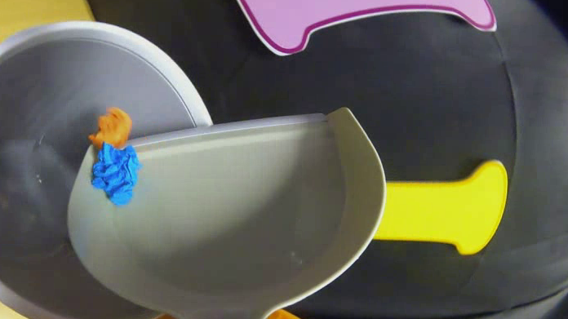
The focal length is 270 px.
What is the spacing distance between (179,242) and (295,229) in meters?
0.07

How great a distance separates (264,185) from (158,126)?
0.11 meters

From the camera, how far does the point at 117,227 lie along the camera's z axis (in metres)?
0.14

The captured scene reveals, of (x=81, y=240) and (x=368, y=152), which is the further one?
(x=368, y=152)

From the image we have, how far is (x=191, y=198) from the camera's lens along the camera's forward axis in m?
0.16

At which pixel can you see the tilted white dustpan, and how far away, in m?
(232,210), 0.160 m

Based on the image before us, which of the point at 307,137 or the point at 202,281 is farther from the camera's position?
the point at 307,137

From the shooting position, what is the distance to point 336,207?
0.16 meters

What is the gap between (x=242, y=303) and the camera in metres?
0.11

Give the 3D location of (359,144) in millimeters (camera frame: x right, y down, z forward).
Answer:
(50, -12, 168)

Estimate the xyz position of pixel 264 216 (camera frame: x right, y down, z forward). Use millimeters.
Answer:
(-12, 41, 160)

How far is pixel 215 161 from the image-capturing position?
0.17 meters

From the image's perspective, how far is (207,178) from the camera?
0.551ft

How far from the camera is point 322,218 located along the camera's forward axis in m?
0.16

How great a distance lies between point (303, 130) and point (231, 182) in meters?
0.07

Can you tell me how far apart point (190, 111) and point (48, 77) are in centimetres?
13.3

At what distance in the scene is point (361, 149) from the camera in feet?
0.54
